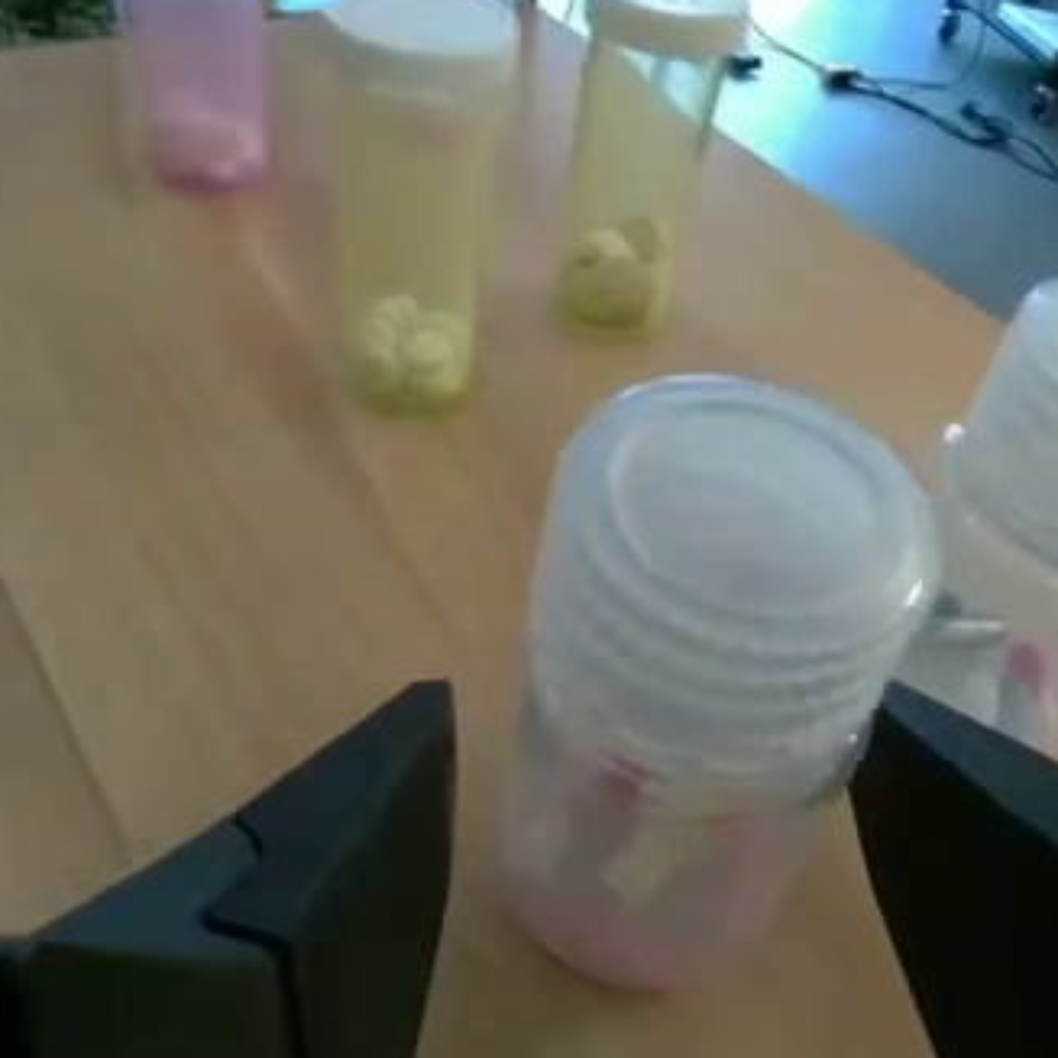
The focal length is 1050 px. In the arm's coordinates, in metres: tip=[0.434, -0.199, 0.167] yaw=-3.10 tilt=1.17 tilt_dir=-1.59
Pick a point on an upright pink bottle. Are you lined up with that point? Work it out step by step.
Upright pink bottle: at (726, 671)
Spot straight below the gripper: (666, 719)
Offset right in the image ≈ -0.001 m
Offset up in the image ≈ -0.013 m, ignoring height (the point only appears above the landing spot because of the viewpoint)
Image right, in the arm's axes = (cos(yaw), sin(yaw)) = (cos(-3.10), sin(-3.10)) = (-0.999, -0.042)
Image up, in the arm's axes = (-sin(yaw), cos(yaw)) = (0.042, -0.999)
Move = offset right × image right + offset up × image up = -0.001 × (-0.999, -0.042) + (-0.013) × (0.042, -0.999) = (0.000, 0.013) m
Target = tip + move = (0.434, -0.199) + (0.000, 0.013) = (0.434, -0.186) m
Distance to move = √(0.000² + 0.013²) = 0.013 m
Lined up (within 0.02 m)? 0.013 < 0.02, so yes
